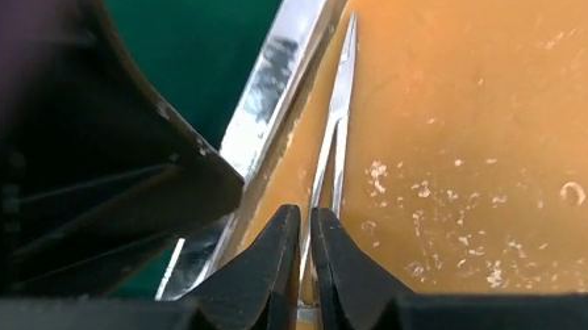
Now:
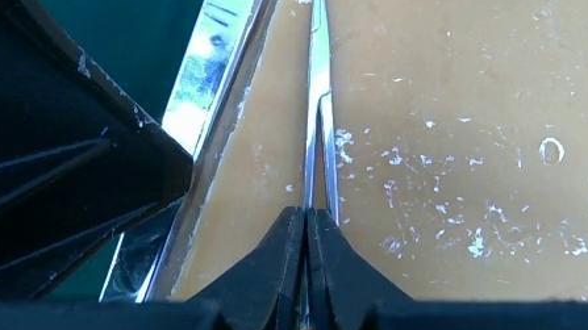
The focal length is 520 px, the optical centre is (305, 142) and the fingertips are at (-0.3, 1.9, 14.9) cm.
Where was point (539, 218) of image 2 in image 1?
[557, 257]
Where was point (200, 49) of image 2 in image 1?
[258, 86]
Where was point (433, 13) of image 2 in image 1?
[467, 62]
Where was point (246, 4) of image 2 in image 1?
[300, 48]
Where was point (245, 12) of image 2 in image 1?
[299, 55]
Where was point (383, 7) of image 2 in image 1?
[422, 55]
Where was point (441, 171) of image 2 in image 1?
[466, 206]
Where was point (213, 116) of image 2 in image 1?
[266, 143]
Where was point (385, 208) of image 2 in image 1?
[412, 235]
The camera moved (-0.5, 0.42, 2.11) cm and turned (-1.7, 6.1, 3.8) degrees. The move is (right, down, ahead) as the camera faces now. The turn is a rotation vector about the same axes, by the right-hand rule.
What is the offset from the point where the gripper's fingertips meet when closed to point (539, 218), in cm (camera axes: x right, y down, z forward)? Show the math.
In image 1: (557, 257)
Lens distortion: small
Without the rotation = (557, 257) rotated by (1.7, -6.1, -3.8) degrees = (497, 222)
Disparity in x = 497 - 539 = -42 px
Pixels from centre = 497 - 305 = 192 px
Depth = (focal length * move right - pixels from centre * move ahead) / disparity = (520 * (-0.5) - 192 * 2.11) / (-42) = (-260 - 405.12) / (-42) = -665.12 / (-42) = 15.8 cm
Right of the camera = (x - centre x) * depth / focal length = (539 - 305) * 15.8 / 520 = 7.1 cm
Down from the camera = (y - centre y) * depth / focal length = (218 - 142) * 15.8 / 520 = 2.3 cm
Offset = (right, down, depth) - fingertips = (7.1, 2.3, 15.8) - (-0.3, 1.9, 14.9) = (7.4, 0.4, 0.9) cm
Between the fingers? no
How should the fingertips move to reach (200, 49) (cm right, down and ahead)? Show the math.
In image 1: (258, 86)
Lens distortion: small
Without the rotation = (258, 86) rotated by (1.7, -6.1, -3.8) degrees = (197, 74)
Disparity in y = 74 - 49 = 25 px
Pixels from centre = 74 - 142 = -68 px
Depth = (focal length * move down - pixels from centre * move ahead) / disparity = (520 * 0.42 - (-68) * 2.11) / 25 = (218.4 - (-143.48)) / 25 = 361.88 / 25 = 14.5 cm
Right of the camera = (x - centre x) * depth / focal length = (200 - 305) * 14.5 / 520 = -2.9 cm
Down from the camera = (y - centre y) * depth / focal length = (49 - 142) * 14.5 / 520 = -2.6 cm
Offset = (right, down, depth) - fingertips = (-2.9, -2.6, 14.5) - (-0.3, 1.9, 14.9) = (-2.6, -4.5, -0.4) cm
Between the fingers? no
